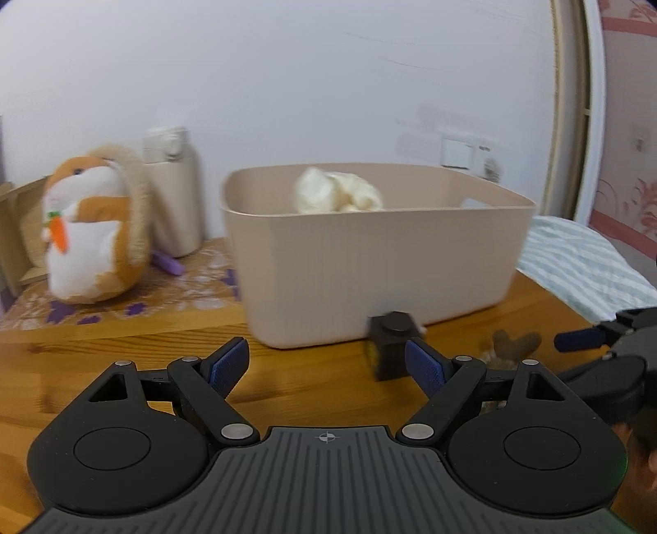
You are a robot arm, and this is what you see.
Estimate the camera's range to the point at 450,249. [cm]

Approximately 22.0 centimetres.

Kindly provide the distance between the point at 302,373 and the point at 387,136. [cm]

Estimated: 40.4 centimetres.

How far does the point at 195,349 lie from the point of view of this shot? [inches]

I'd estimate 9.4 inches.

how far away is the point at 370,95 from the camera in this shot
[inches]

16.9 inches from the camera.

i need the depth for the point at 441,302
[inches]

Roughly 9.9 inches.

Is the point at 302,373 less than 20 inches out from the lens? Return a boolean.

True

